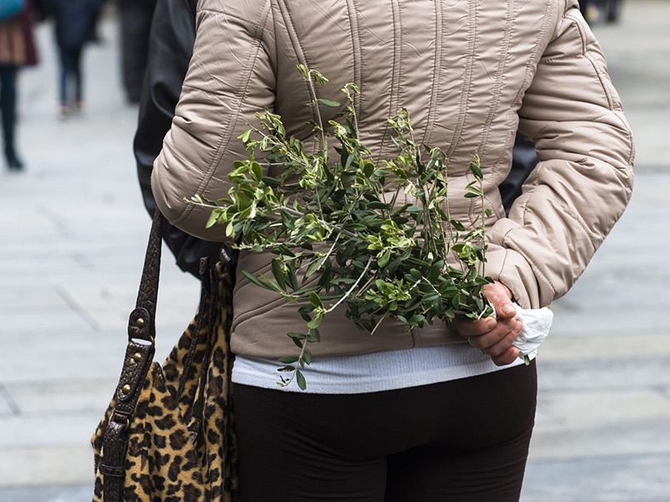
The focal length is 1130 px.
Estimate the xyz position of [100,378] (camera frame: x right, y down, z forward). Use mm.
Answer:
(-1003, 547, 4837)

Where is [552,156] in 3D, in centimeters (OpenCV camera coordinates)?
(38, -16, 196)

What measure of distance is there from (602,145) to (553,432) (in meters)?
2.61

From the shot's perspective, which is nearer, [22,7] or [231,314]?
[231,314]

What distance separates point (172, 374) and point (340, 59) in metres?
0.69

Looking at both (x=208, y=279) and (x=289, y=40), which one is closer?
(x=289, y=40)

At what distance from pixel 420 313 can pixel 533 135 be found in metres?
0.50

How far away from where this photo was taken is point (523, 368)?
1932 mm

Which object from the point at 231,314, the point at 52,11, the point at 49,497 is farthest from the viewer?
the point at 52,11

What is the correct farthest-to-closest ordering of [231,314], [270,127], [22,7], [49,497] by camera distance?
1. [22,7]
2. [49,497]
3. [231,314]
4. [270,127]

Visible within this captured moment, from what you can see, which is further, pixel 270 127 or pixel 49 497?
pixel 49 497

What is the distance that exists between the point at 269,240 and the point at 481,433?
1.77 ft

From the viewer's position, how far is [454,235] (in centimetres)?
179

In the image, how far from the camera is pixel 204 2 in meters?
1.78

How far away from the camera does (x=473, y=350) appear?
185cm

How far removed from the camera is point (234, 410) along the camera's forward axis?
1.96 meters

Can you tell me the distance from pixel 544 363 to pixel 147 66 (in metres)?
3.26

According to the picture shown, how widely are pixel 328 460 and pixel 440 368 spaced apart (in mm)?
238

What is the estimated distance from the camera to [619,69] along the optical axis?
58.6ft

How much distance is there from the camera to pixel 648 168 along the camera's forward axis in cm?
1000

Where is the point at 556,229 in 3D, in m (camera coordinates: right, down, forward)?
(0.37, -0.04, 1.87)

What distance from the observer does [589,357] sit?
5.19 meters

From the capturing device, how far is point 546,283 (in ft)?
6.04
